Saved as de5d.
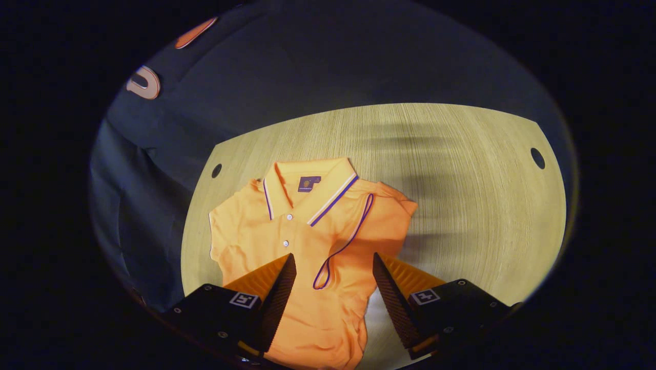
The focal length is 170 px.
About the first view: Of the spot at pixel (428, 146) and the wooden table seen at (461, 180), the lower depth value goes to the wooden table seen at (461, 180).
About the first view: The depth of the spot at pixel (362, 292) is 164 millimeters.
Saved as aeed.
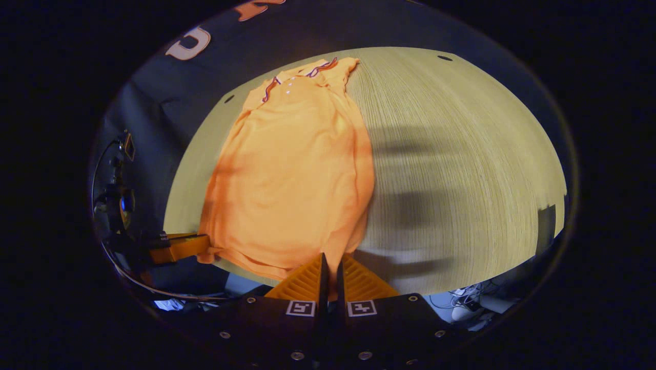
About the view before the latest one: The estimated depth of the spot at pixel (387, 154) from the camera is 243 millimeters.
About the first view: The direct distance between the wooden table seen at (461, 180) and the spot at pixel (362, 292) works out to 219 millimeters.
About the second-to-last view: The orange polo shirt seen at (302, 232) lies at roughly 234 millimeters from the camera.
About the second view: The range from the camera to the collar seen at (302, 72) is 339 millimeters.
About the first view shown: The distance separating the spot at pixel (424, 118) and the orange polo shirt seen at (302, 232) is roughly 309 millimeters.
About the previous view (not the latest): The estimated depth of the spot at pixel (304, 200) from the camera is 250 millimeters.
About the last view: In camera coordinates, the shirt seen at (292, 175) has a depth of 198 millimeters.
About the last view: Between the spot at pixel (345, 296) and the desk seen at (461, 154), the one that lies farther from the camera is the desk seen at (461, 154).
